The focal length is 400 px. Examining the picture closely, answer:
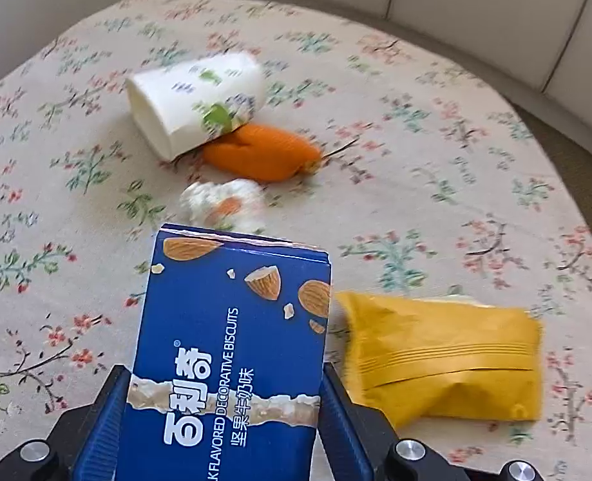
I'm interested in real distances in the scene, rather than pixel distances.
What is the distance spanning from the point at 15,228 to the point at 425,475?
247 mm

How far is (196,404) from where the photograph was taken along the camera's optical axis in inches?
3.83

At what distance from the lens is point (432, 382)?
0.16m

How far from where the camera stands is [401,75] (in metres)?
0.33

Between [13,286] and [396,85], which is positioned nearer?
[13,286]

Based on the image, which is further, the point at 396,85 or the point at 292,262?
the point at 396,85

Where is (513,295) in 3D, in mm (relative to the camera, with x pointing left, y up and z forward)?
(-138, -31, 222)

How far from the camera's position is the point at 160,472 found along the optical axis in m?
0.09

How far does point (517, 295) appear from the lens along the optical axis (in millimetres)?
223

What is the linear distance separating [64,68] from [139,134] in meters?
0.14

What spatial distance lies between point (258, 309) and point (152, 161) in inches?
6.62

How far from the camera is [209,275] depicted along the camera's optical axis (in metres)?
0.11

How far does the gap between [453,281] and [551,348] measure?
0.269 feet

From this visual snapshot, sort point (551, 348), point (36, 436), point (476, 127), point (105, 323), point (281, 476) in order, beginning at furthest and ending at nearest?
point (476, 127) > point (551, 348) > point (105, 323) > point (36, 436) > point (281, 476)

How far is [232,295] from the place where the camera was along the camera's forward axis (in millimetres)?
112

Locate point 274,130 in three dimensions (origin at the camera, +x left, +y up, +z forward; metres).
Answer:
(0.012, 0.068, 0.240)

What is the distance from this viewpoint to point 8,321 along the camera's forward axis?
0.559ft

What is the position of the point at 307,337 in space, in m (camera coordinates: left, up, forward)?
(-0.004, -0.027, 0.112)

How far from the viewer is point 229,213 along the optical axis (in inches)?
7.71

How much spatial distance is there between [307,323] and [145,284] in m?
0.12

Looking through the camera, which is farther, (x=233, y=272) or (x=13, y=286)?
(x=13, y=286)

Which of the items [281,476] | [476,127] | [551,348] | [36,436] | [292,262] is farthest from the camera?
[476,127]
